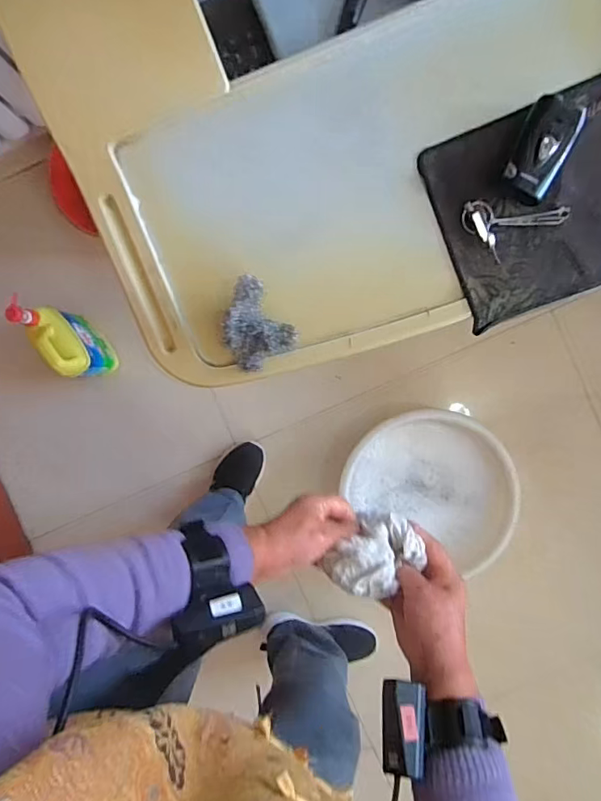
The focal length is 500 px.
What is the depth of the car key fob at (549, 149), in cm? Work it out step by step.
Edge pixels: (568, 99), (518, 198)
Physical span ≈ 10.5 cm
Apparent span = √((568 - 518)² + (198 - 99)²) = 111 px
Distance from the camera = focal length × physical span / apparent span = 500 × 10.5 / 111 = 47.3 cm
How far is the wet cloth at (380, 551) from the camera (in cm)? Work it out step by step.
Edge pixels: (407, 519), (348, 594)
Physical span ≈ 9.7 cm
Apparent span = √((407 - 348)² + (594 - 519)²) = 95 px
Distance from the camera = focal length × physical span / apparent span = 500 × 9.7 / 95 = 51.1 cm
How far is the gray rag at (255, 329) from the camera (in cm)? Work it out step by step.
Edge pixels: (237, 279), (290, 351)
Physical span ≈ 8.7 cm
Apparent span = √((290 - 237)² + (351 - 279)²) = 89 px
Distance from the camera = focal length × physical span / apparent span = 500 × 8.7 / 89 = 48.9 cm
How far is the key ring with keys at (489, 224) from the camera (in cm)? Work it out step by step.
Edge pixels: (461, 210), (568, 218)
Physical span ≈ 10.5 cm
Apparent span = √((568 - 461)² + (218 - 210)²) = 107 px
Distance from the camera = focal length × physical span / apparent span = 500 × 10.5 / 107 = 49.1 cm
